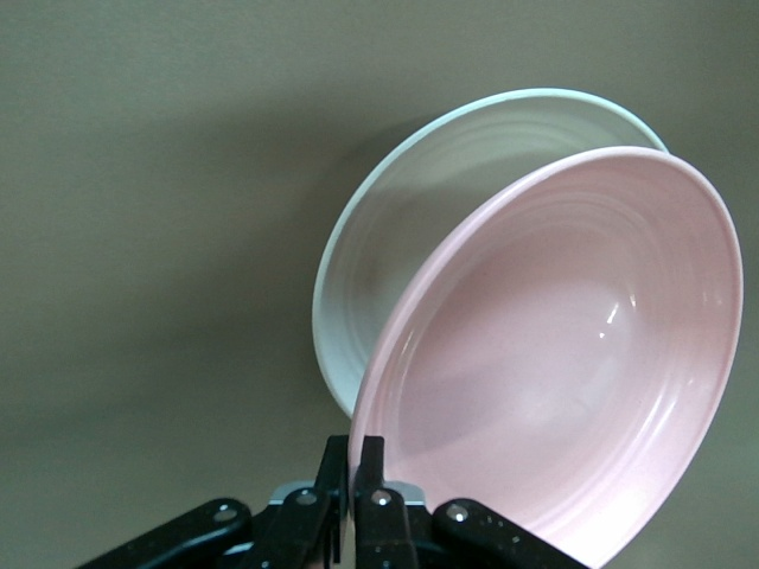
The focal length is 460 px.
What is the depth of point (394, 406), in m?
0.178
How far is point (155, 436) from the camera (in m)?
0.239
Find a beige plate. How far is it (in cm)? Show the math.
Location: (403, 237)
Endpoints: (313, 332), (595, 96)
Apparent size = √((595 − 313)² + (332 − 96)²) = 368 px
Real size ≈ 17.0 cm
Distance from the camera = focal length × real size ÷ apparent size = 460 × 17.0 ÷ 368 = 21.2 cm
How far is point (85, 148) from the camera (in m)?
0.177
